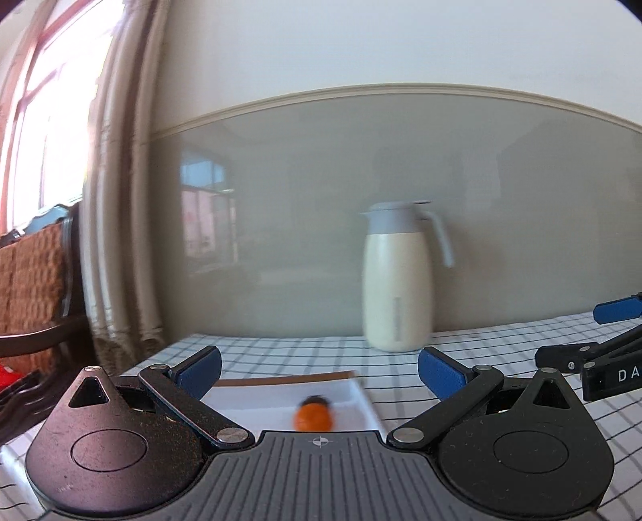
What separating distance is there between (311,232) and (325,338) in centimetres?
23.6

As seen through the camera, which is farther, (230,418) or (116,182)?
(116,182)

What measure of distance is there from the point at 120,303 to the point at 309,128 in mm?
619

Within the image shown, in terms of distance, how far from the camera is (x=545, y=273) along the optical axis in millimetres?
581

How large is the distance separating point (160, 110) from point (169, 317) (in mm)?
612

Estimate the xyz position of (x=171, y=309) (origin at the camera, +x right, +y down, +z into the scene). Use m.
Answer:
(-0.401, 0.087, 0.735)

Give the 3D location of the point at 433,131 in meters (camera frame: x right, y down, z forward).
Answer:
(0.255, -0.331, 0.590)

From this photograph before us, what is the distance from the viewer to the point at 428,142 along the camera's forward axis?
0.595 metres

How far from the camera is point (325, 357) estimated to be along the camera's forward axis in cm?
54.4

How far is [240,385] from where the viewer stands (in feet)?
1.174

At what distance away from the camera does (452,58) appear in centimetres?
56.1

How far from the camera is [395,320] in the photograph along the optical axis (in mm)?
521

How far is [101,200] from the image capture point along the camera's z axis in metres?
0.570

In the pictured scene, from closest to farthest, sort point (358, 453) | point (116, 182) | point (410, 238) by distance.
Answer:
point (358, 453)
point (410, 238)
point (116, 182)

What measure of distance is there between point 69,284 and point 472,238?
1.048 m

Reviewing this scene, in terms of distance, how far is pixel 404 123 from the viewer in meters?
0.599

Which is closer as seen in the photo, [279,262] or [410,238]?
[410,238]

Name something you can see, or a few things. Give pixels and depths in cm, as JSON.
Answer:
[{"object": "dark fruit", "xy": [317, 400], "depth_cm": 33.7}]
